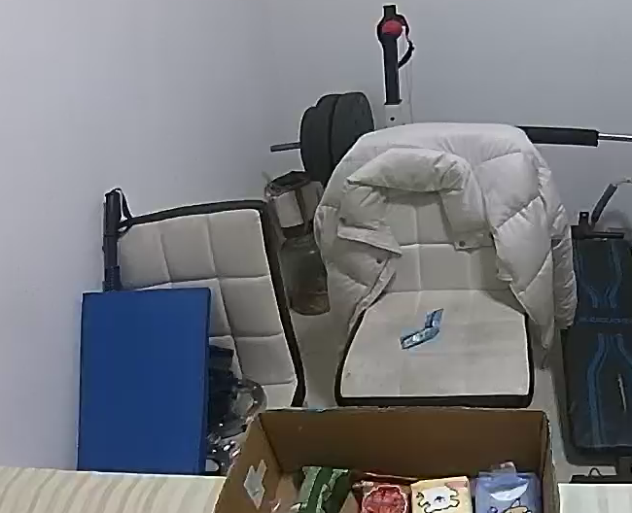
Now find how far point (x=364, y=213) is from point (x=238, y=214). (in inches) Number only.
13.6
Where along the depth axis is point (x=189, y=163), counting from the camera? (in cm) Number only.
165.8
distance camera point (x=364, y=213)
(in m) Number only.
1.444
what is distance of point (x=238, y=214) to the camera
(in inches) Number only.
48.4
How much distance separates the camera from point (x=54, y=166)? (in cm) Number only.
115.7
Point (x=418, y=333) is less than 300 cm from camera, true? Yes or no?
yes
